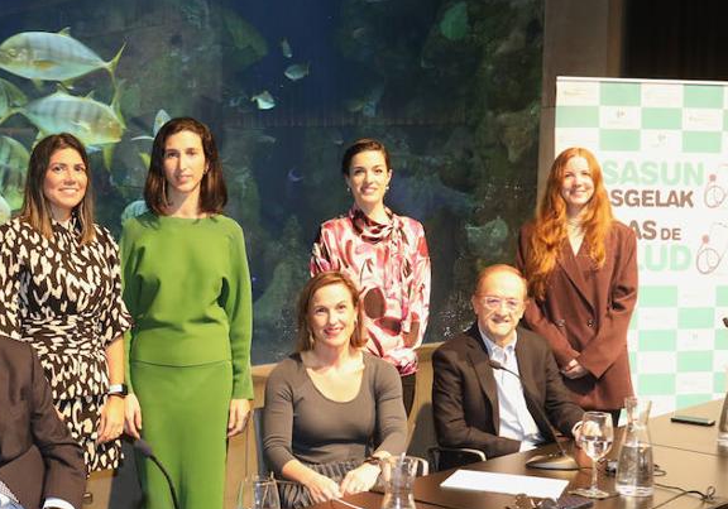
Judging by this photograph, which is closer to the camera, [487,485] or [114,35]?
[487,485]

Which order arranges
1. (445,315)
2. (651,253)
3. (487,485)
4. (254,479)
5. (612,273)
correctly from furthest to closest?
(445,315), (651,253), (612,273), (487,485), (254,479)

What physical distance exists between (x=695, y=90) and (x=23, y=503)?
145 inches

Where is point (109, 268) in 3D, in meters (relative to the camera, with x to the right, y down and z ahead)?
(-0.72, 0.04, 3.22)

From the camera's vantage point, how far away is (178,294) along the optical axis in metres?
3.36

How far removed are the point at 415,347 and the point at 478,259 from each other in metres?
4.10

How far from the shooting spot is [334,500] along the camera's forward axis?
95.4 inches

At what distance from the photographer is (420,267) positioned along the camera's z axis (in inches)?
152

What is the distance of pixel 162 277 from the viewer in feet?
11.0

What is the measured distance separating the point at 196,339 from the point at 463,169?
15.6ft

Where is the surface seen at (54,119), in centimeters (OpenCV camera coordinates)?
(-159, -70, 589)

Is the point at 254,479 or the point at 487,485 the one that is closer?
the point at 254,479

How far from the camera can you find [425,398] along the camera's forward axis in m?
6.11

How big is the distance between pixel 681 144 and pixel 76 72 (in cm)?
296

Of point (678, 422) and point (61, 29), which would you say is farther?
point (61, 29)

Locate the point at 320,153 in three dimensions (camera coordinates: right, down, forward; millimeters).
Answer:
(-273, -617, 7190)

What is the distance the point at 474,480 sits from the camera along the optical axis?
2732 mm

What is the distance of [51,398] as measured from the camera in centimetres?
266

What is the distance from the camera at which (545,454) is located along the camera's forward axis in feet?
9.90

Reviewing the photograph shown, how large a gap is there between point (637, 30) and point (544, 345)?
14.2 ft

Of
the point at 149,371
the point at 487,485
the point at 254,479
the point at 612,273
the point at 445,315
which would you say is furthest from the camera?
the point at 445,315

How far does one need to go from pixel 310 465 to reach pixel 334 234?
0.92 meters

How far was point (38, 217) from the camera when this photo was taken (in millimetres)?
3065
